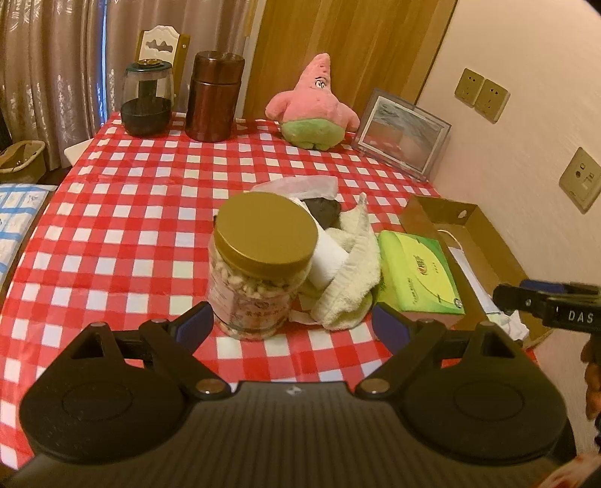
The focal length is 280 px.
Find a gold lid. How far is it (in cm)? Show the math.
Position in the image: (266, 236)
Endpoints: (216, 221), (313, 250)
Size in pixels = √((313 − 216)² + (250 − 221)²) = 101 px
Actual size ≈ 8.7 cm
Depth = focal length × actual size / size in pixels = 280 × 8.7 / 101 = 24.1 cm
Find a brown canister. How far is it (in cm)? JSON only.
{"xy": [216, 80], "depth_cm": 49.4}
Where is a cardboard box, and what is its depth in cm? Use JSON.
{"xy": [424, 216], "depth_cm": 45.3}
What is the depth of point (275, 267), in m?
0.223
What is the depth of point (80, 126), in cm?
127.1
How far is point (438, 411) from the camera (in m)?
0.045
